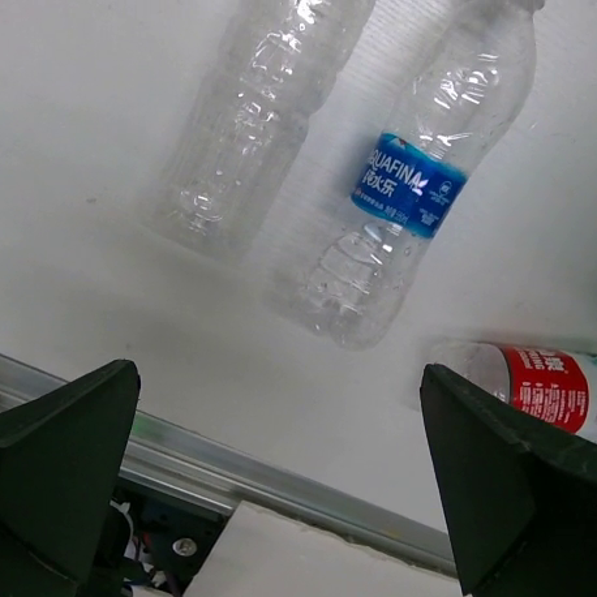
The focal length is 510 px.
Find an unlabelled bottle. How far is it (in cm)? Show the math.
Pixel: (286, 46)
Endpoints: (202, 85), (306, 134)
Span in the image = √((306 - 202)² + (134 - 85)²) = 115 px
True span ≈ 6.9 cm
Depth = focal length × true span / span in the image = 510 × 6.9 / 115 = 30.6 cm
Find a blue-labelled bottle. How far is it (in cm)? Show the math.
Pixel: (463, 101)
Endpoints: (382, 135), (464, 185)
Span in the image = √((464 - 382)² + (185 - 135)²) = 96 px
True span ≈ 5.3 cm
Depth = focal length × true span / span in the image = 510 × 5.3 / 96 = 28.2 cm
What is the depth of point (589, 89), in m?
0.312
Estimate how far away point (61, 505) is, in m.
0.102
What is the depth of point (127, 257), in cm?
34.3
